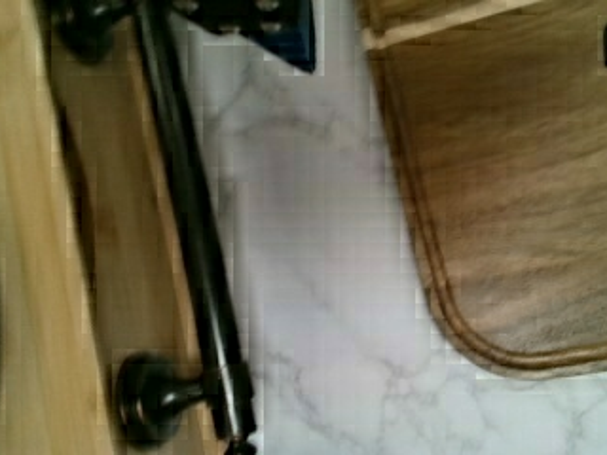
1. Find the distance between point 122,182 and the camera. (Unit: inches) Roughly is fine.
14
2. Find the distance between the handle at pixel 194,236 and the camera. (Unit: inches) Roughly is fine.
12
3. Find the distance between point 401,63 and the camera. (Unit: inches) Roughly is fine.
15
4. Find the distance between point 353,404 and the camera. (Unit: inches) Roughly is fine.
15
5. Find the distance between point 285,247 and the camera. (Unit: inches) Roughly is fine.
16
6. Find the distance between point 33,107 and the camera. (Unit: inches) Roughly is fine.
12
